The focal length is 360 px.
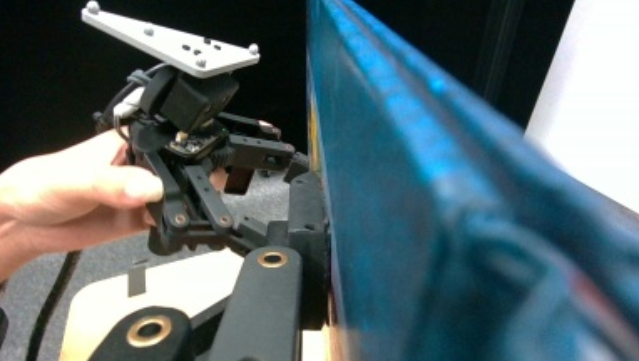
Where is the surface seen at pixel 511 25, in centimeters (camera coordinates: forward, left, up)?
(126.4, -65.9, 53.4)

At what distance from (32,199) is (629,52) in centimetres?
166.4

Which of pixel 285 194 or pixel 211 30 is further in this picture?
pixel 285 194

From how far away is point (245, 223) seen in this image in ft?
0.614

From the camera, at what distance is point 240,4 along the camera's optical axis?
3.665ft

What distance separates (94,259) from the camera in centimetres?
135.4

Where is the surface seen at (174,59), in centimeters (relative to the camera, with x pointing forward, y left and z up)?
(18.2, 7.4, 6.2)

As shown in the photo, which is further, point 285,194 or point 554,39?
point 285,194

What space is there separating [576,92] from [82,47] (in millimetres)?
1743

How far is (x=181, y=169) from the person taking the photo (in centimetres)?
20.4

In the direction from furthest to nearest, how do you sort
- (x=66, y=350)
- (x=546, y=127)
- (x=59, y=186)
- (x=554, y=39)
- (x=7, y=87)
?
(x=546, y=127)
(x=554, y=39)
(x=7, y=87)
(x=66, y=350)
(x=59, y=186)

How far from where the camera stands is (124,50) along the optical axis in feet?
3.480

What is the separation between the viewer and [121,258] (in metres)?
1.372

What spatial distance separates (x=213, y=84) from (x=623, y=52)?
1.578m

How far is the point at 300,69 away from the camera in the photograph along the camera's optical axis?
1322 millimetres

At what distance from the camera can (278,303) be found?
0.067 meters

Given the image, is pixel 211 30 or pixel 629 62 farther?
pixel 629 62

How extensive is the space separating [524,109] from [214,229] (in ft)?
4.843

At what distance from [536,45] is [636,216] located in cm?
71.7

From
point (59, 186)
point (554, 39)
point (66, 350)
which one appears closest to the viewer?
point (59, 186)

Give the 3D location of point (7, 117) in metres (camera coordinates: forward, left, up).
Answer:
(1.038, 0.929, 0.187)

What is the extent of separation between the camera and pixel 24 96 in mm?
1026

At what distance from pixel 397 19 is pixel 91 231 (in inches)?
53.39
